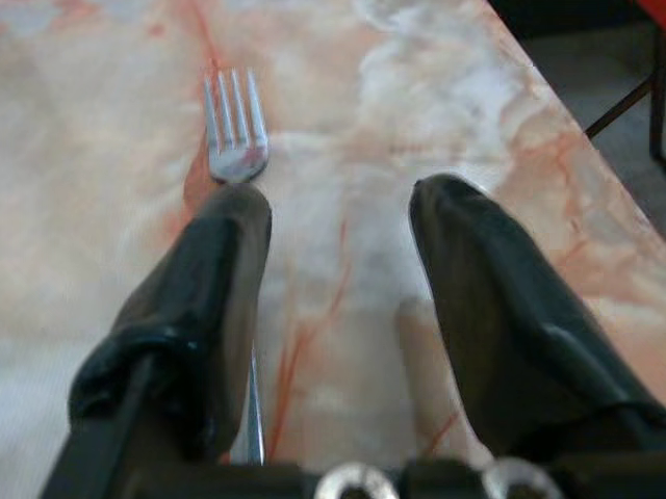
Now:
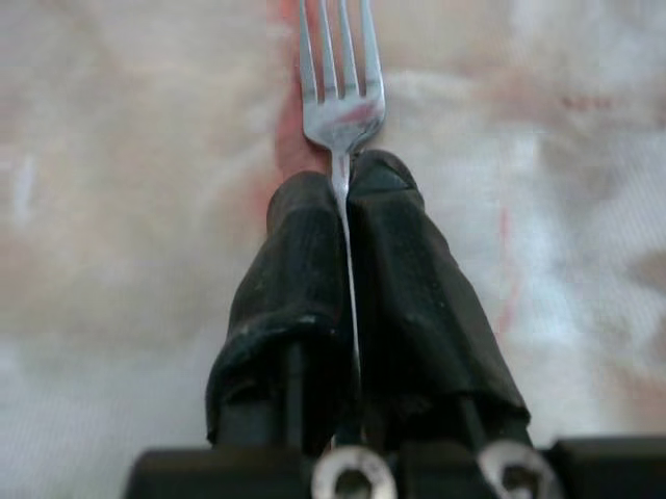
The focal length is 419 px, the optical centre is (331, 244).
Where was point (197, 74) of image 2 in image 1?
[127, 140]
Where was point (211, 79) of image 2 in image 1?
[138, 144]
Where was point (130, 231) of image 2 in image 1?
[71, 257]
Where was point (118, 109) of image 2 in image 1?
[62, 169]
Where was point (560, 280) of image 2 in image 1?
[377, 265]
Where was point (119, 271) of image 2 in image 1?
[62, 286]
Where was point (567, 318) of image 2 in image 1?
[379, 289]
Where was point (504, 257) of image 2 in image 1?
[341, 253]
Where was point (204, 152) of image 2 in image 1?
[131, 197]
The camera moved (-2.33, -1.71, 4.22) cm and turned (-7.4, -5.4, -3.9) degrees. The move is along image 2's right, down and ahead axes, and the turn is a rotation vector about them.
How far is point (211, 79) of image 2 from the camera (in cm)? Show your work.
In image 1: (138, 144)
Lens distortion: small
With the camera's turn undone = (138, 144) rotated by (7.4, 5.4, 3.9) degrees = (186, 78)
Shift in x = 186 − 211 = -25 px
Pixels from centre = 186 − 331 = -145 px
Depth = (focal length × move right − pixels from centre × move ahead) / shift = (419 × (-2.33) − (-145) × 4.22) / (-25) = (-976.27 − (-611.9)) / (-25) = -364.37 / (-25) = 14.6 cm
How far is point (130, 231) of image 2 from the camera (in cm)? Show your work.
In image 1: (71, 257)
Lens distortion: small
With the camera's turn undone = (71, 257) rotated by (7.4, 5.4, 3.9) degrees = (123, 188)
Shift in y = 188 − 231 = -43 px
Pixels from centre = 188 − 244 = -56 px
Depth = (focal length × move down − pixels from centre × move ahead) / shift = (419 × (-1.71) − (-56) × 4.22) / (-43) = (-716.49 − (-236.32)) / (-43) = -480.17 / (-43) = 11.2 cm
